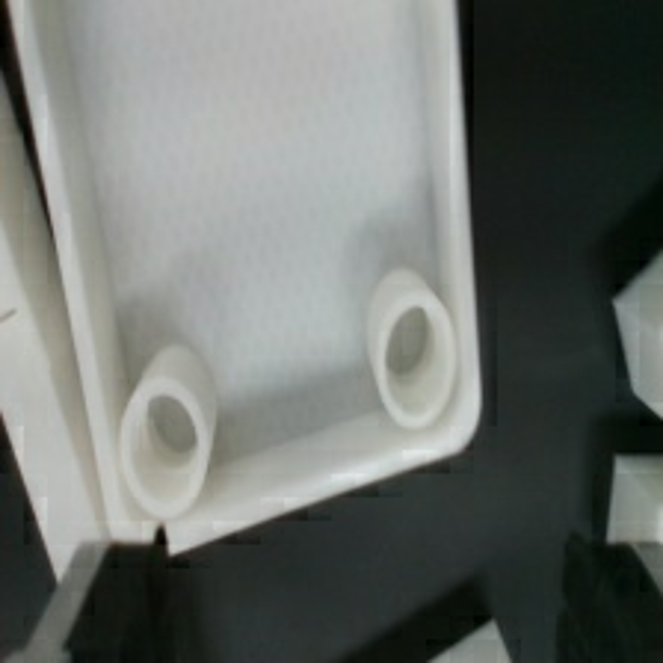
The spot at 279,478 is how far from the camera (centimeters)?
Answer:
roughly 19.6 cm
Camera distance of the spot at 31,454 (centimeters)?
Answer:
roughly 17.7 cm
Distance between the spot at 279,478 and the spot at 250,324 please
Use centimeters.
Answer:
roughly 4.0 cm
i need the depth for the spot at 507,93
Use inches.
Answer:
roughly 8.1 in
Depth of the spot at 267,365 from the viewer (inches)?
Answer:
roughly 8.2 in
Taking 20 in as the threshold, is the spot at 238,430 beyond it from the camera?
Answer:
no
